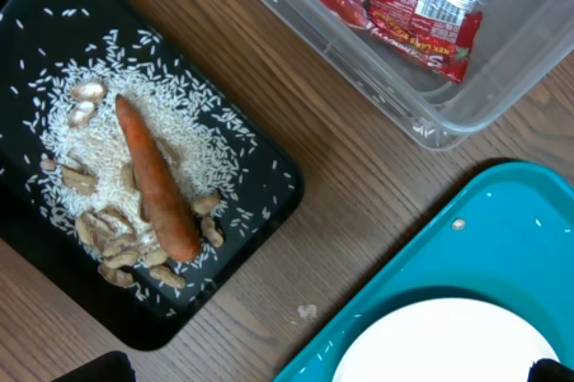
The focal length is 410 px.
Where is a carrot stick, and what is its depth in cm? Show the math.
Location: (175, 232)
Opposite edges: (115, 102), (190, 259)
Apparent size = sqrt((190 - 115)^2 + (259 - 102)^2) = 174 px
True size ≈ 12.9 cm
Depth = focal length * true size / apparent size = 410 * 12.9 / 174 = 30.4 cm
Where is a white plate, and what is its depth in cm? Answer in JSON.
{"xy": [429, 378], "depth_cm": 33.3}
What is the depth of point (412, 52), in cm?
27.6
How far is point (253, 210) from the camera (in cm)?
32.1
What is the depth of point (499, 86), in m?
0.297
